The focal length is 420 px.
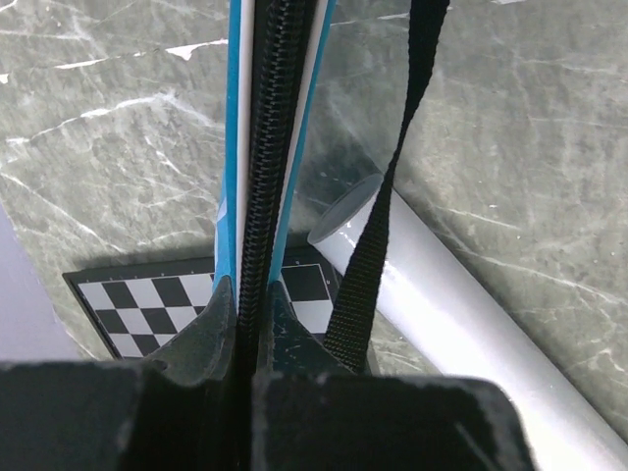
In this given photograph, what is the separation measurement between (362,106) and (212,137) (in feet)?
0.396

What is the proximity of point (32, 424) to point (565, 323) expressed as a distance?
36.9 centimetres

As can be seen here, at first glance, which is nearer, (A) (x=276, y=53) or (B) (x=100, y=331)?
(A) (x=276, y=53)

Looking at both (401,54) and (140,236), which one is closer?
(401,54)

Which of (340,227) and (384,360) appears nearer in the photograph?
(340,227)

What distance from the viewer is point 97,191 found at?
39.4cm

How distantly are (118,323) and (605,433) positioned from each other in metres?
0.457

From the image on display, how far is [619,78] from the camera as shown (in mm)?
246

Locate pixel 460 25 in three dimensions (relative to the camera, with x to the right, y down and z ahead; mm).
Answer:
(84, -121, 251)

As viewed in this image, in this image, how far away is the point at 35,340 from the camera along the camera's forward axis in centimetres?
50.1

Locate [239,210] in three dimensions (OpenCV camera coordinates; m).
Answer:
(-0.017, -0.006, 0.096)

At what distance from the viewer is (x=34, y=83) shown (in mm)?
350

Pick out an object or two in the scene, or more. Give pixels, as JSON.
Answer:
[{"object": "black strap", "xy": [392, 177]}]

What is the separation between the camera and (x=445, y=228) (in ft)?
1.042

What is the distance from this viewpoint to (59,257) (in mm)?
461

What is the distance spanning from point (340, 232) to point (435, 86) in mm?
108

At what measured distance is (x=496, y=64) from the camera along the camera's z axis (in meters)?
0.257

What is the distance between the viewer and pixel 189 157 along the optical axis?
1.134 ft
